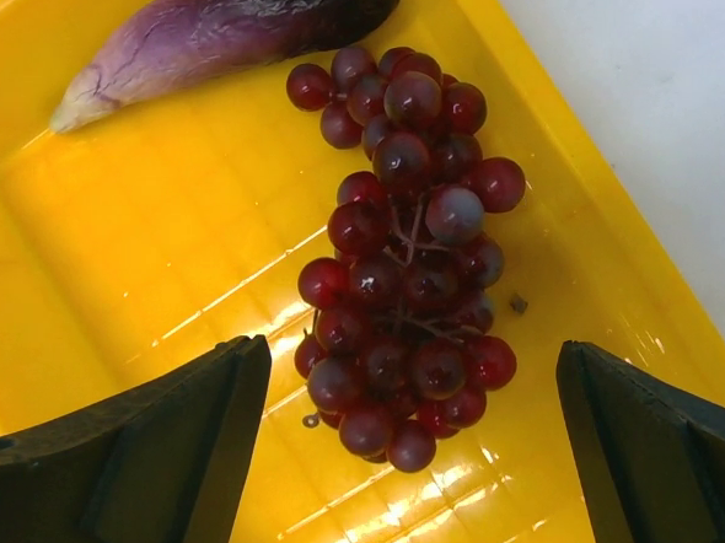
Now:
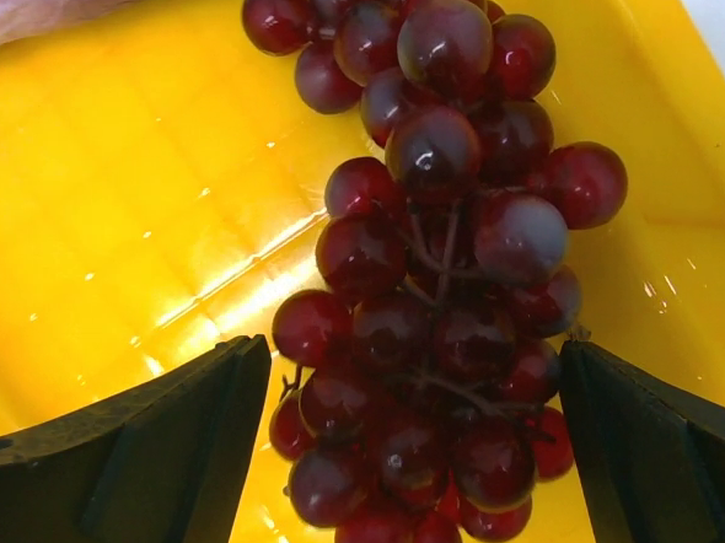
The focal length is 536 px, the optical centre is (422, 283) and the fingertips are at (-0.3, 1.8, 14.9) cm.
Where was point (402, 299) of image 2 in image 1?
[383, 259]
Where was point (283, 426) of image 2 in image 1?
[303, 353]
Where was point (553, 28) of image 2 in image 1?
[486, 95]
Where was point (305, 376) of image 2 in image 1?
[319, 313]
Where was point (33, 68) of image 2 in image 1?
[142, 121]
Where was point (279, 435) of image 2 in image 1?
[300, 359]
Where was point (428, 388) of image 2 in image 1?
[402, 325]
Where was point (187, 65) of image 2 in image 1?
[246, 120]
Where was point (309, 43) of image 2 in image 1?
[330, 103]
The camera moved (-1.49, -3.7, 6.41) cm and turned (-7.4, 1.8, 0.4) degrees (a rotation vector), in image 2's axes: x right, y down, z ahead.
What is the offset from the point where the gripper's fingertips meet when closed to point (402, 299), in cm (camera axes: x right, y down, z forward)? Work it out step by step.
Match in image 1: (383, 259)
Lens distortion: small
Without the rotation = (383, 259) rotated by (7.4, -1.8, -0.4) degrees = (365, 189)
Shift in y = 189 - 299 = -110 px
Pixels from centre = 189 - 283 = -94 px
Depth = (focal length · move down - pixels from centre · move ahead) / shift = (536 · (-3.7) - (-94) · 6.41) / (-110) = (-1983.2 - (-602.54)) / (-110) = -1380.66 / (-110) = 12.6 cm
Right of the camera = (x - centre x) · depth / focal length = (402 - 422) · 12.6 / 536 = -0.5 cm
Down from the camera = (y - centre y) · depth / focal length = (299 - 283) · 12.6 / 536 = 0.4 cm
Offset = (right, down, depth) - fingertips = (-0.5, 0.4, 12.6) - (-0.3, 1.8, 14.9) = (-0.2, -1.4, -2.3) cm
Between the fingers? no
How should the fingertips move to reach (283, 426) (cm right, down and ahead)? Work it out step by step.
Match in image 1: (303, 353)
Lens distortion: small
Without the rotation = (303, 353) rotated by (7.4, -1.8, -0.4) degrees = (287, 285)
Shift in y = 285 - 426 = -141 px
Pixels from centre = 285 - 283 = 2 px
Depth = (focal length · move down - pixels from centre · move ahead) / shift = (536 · (-3.7) - 2 · 6.41) / (-141) = (-1983.2 - 12.82) / (-141) = -1996.02 / (-141) = 14.2 cm
Right of the camera = (x - centre x) · depth / focal length = (283 - 422) · 14.2 / 536 = -3.7 cm
Down from the camera = (y - centre y) · depth / focal length = (426 - 283) · 14.2 / 536 = 3.8 cm
Offset = (right, down, depth) - fingertips = (-3.7, 3.8, 14.2) - (-0.3, 1.8, 14.9) = (-3.4, 2.0, -0.7) cm
Between the fingers? maybe
